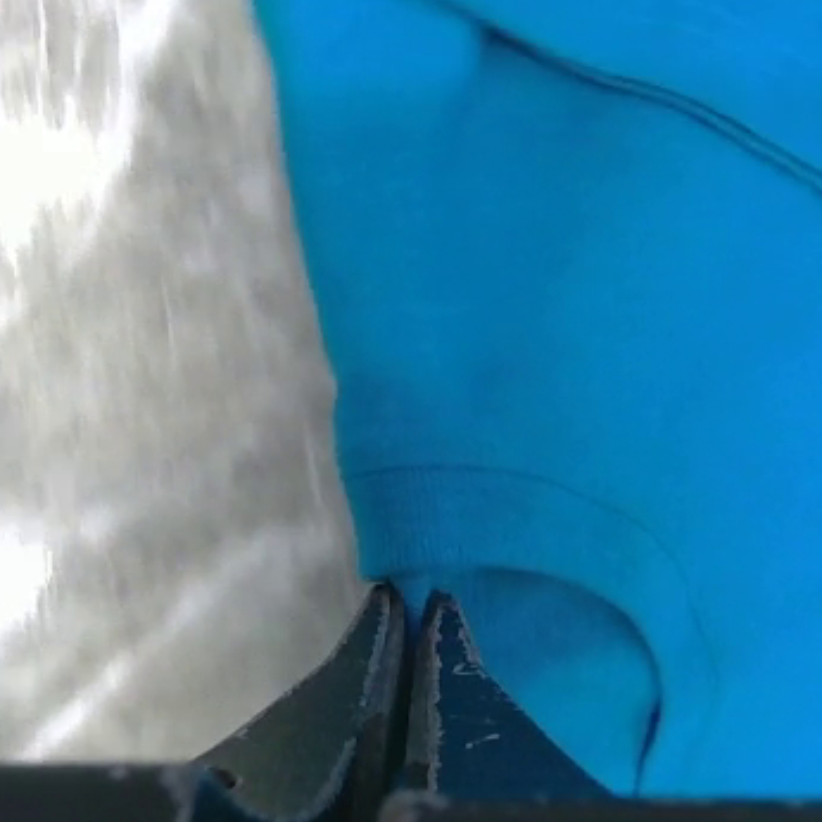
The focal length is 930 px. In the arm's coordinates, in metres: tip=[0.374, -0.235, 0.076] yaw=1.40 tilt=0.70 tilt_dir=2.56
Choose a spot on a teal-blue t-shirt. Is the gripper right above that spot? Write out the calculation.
Teal-blue t-shirt: at (763, 269)
Going straight down, the gripper lands at: (373, 549)
Offset right in the picture ≈ 0.095 m
Offset up in the picture ≈ 0.053 m
Picture right, in the arm's axes = (cos(yaw), sin(yaw)) = (cos(1.40), sin(1.40)) = (0.170, 0.985)
Picture up, in the arm's axes = (-sin(yaw), cos(yaw)) = (-0.985, 0.170)
Move = offset right × picture right + offset up × picture up = 0.095 × (0.170, 0.985) + 0.053 × (-0.985, 0.170) = (-0.036, 0.103) m
Goal = tip + move = (0.374, -0.235) + (-0.036, 0.103) = (0.338, -0.132) m
Length of the move = √((-0.036)² + 0.103²) = 0.109 m
Lined up (within 0.02 m)? 0.109 ≥ 0.02, so no
